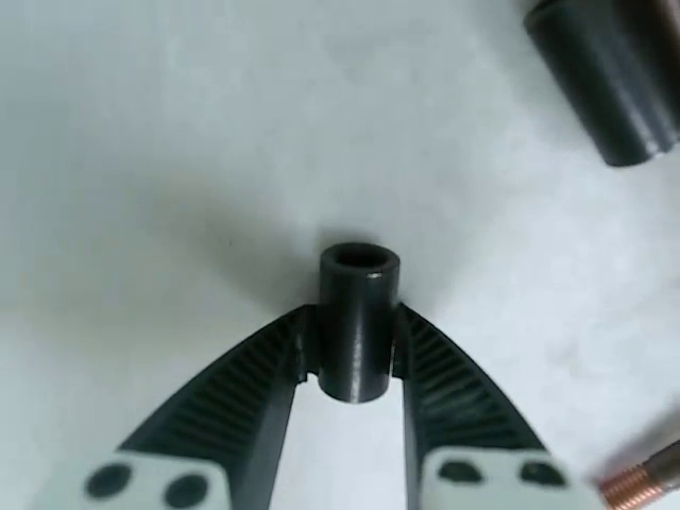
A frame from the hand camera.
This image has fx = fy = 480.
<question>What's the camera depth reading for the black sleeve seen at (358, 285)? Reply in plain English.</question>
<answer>Its depth is about 0.12m.</answer>
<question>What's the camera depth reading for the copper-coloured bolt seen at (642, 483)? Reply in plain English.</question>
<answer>Its depth is about 0.16m.</answer>
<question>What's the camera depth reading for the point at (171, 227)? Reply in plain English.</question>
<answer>Its depth is about 0.14m.</answer>
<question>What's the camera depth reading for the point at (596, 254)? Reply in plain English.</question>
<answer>Its depth is about 0.14m.</answer>
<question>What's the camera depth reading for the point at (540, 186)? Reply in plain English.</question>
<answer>Its depth is about 0.13m.</answer>
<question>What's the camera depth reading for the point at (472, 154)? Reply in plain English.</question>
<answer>Its depth is about 0.13m.</answer>
